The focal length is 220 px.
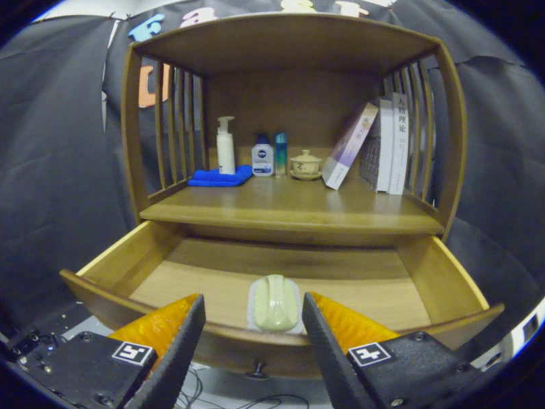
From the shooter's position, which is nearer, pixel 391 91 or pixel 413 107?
pixel 413 107

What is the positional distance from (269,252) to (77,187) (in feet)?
3.33

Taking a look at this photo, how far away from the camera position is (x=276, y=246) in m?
0.46

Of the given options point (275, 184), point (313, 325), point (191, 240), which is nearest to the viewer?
point (313, 325)

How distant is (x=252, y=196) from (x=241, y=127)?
295 mm

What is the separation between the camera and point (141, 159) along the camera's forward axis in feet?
1.12

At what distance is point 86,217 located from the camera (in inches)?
32.04

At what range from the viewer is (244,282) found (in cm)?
34.1

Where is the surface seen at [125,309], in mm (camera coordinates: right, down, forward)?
(-140, 116, 151)

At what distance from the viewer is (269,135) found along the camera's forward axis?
608 millimetres

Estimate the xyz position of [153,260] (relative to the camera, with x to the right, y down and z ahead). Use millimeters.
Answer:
(-225, 121, 357)

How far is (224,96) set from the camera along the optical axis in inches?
22.42

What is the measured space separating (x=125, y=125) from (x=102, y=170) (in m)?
0.89

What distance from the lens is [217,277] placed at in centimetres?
35.4

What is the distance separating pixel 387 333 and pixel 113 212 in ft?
4.29

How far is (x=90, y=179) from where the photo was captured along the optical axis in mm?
814

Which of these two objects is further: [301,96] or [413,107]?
[301,96]
